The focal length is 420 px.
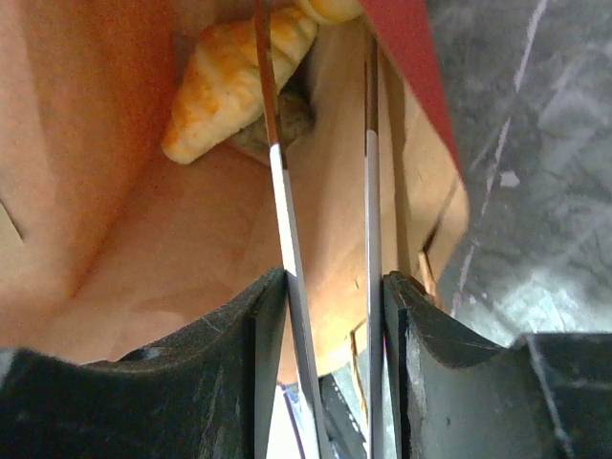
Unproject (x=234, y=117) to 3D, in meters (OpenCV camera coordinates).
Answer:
(-0.041, -0.066, 0.249)

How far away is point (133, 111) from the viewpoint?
0.828 ft

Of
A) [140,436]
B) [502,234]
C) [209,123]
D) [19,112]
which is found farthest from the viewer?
[209,123]

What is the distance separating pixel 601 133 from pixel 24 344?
0.992ft

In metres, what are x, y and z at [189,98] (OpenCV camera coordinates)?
(-0.067, -0.077, 0.252)

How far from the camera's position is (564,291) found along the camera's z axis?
137 millimetres

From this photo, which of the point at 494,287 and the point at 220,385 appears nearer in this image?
the point at 220,385

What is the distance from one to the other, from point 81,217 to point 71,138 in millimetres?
47

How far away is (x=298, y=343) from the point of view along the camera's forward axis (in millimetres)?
136

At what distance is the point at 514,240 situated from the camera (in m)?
0.156

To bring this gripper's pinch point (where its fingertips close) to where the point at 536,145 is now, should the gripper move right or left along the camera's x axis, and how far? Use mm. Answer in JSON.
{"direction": "right", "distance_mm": 72}

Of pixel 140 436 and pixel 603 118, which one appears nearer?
pixel 140 436

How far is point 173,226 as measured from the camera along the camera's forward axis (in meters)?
0.277

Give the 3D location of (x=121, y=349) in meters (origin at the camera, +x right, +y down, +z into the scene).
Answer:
(-0.105, 0.069, 0.250)

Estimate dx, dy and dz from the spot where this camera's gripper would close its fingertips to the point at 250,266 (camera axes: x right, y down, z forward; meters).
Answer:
(-0.046, 0.005, 0.120)

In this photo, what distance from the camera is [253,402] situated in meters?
0.094

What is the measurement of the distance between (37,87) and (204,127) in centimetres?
8.4

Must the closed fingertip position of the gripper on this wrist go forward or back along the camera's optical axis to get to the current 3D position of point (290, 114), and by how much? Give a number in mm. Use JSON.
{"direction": "forward", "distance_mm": 97}

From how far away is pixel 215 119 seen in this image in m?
0.250

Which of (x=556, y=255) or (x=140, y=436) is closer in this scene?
(x=140, y=436)

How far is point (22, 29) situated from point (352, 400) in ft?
1.047

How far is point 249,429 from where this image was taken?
0.090 metres

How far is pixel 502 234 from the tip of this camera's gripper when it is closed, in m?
0.072

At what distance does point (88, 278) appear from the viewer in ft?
0.874

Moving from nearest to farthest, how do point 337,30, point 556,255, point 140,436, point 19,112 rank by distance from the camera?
point 140,436 < point 556,255 < point 19,112 < point 337,30

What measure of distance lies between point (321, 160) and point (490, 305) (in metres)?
0.116
